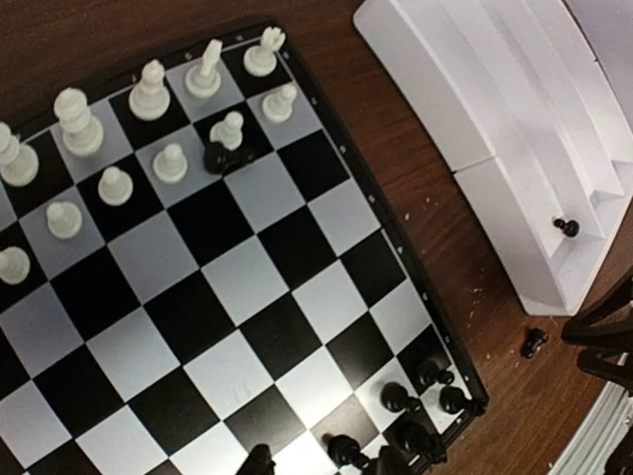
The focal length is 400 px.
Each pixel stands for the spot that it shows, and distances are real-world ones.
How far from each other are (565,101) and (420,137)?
19.8cm

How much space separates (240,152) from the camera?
18.9cm

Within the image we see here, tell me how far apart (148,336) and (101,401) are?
0.038 meters

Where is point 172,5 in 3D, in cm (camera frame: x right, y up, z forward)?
(-8.7, 14.0, 20.6)

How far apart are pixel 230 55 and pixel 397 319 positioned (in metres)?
0.170

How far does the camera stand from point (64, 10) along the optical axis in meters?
0.179

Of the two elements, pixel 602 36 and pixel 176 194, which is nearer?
pixel 176 194

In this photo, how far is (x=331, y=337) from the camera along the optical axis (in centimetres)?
20.0

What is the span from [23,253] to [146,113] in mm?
85

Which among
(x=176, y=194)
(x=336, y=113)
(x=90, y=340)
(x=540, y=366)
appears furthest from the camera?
(x=540, y=366)

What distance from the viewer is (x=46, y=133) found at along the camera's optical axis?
0.156 metres

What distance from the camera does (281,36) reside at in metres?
0.183

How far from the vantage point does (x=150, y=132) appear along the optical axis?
0.177m

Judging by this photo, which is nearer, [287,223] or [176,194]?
[176,194]

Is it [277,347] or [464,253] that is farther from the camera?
[464,253]

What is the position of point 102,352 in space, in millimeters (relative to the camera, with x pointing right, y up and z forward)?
(-94, -49, 155)

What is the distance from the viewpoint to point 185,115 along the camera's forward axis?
185 mm

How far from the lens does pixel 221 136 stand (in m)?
0.182

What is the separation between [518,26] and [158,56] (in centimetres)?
32.8

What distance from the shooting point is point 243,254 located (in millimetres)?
188

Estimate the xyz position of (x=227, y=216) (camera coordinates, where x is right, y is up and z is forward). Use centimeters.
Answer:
(-4.2, 1.0, 18.8)

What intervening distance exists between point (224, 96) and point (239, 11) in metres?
0.075

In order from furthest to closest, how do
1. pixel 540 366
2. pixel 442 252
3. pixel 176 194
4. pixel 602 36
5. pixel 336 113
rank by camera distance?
pixel 602 36 → pixel 540 366 → pixel 442 252 → pixel 336 113 → pixel 176 194
